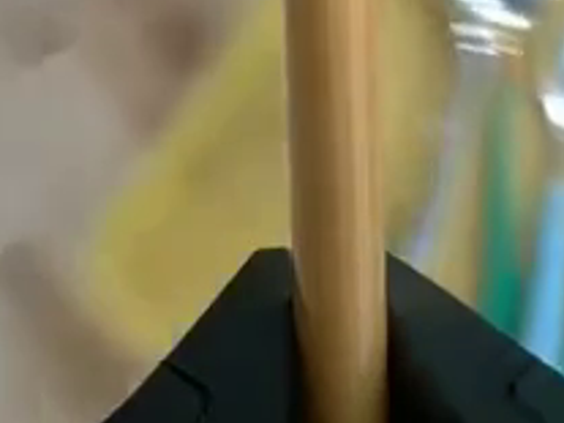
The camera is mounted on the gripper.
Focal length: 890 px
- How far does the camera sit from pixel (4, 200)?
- 0.281 meters
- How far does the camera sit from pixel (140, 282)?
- 0.286 meters
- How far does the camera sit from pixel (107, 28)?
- 0.294 meters
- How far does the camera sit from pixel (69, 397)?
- 0.277 meters
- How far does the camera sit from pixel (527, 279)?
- 0.305 meters
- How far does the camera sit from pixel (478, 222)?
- 0.309 meters
